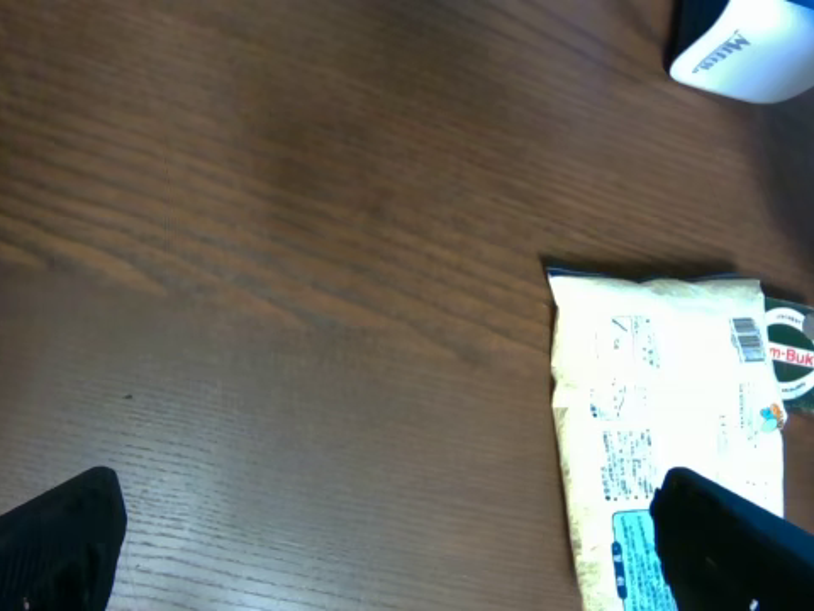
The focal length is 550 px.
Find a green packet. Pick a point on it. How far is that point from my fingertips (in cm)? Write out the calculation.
Where the fingertips would meet: at (379, 501), depth ~ 9.5 cm
Green packet: at (799, 325), depth ~ 32.9 cm
Ahead = object depth - fingertip depth = 32.9 - 9.5 = 23.4 cm
Right of the fingertips ~ 25.1 cm
Down from the fingertips ~ -2.3 cm
Straight-line distance = sqrt(ahead**2 + right**2 + down**2) = sqrt(23.4**2 + 25.1**2 + (-2.3)**2) = 34.4 cm
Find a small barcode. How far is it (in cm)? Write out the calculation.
Location: (747, 333)
Edge pixels: (742, 317), (752, 360)
Apparent size = sqrt((752 - 742)**2 + (360 - 317)**2) = 44 px
Real size ~ 2.4 cm
Distance = focal length * real size / apparent size = 550 * 2.4 / 44 = 30.0 cm
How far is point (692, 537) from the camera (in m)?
0.08
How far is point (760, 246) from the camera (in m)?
0.36
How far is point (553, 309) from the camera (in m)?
0.33
